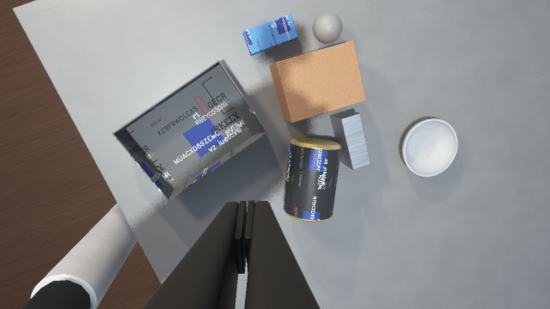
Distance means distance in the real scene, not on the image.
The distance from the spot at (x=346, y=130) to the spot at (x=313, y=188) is 0.094 m.
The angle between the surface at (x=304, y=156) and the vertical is 53 deg.
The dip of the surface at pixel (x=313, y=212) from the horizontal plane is 4 deg.
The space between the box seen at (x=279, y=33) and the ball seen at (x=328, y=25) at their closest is 0.024 m.
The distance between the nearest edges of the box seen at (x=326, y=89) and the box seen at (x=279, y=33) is 0.022 m.
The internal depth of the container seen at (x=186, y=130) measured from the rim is 0.041 m.
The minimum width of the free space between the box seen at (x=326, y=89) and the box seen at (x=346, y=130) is 0.016 m.
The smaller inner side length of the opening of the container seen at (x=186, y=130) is 0.111 m.
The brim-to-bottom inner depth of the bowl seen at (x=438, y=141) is 0.022 m.
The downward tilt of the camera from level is 76 deg.
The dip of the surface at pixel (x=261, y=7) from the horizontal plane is 0 deg.
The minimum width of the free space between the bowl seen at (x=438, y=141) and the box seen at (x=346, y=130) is 0.065 m.
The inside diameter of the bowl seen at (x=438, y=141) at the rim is 0.087 m.
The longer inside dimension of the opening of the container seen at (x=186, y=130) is 0.164 m.
